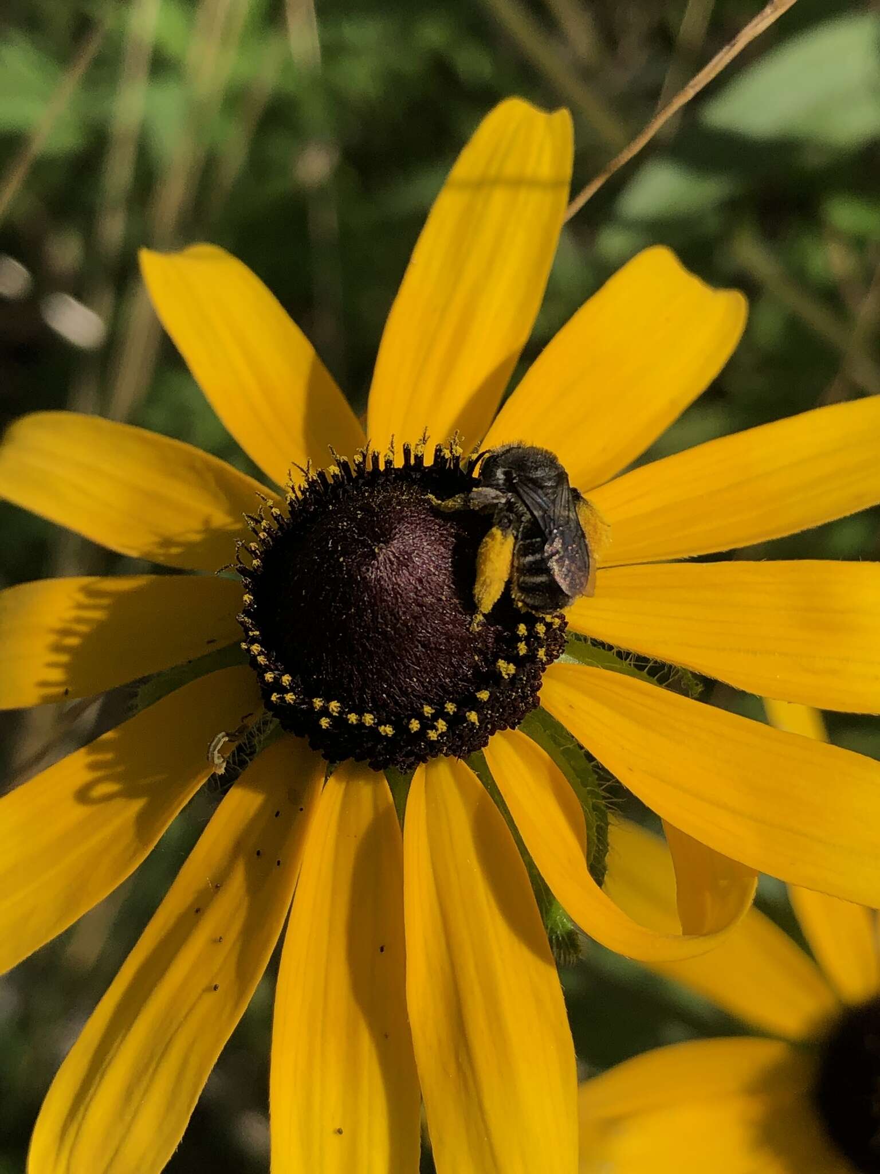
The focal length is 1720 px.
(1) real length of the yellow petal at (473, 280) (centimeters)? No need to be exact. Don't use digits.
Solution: two centimetres
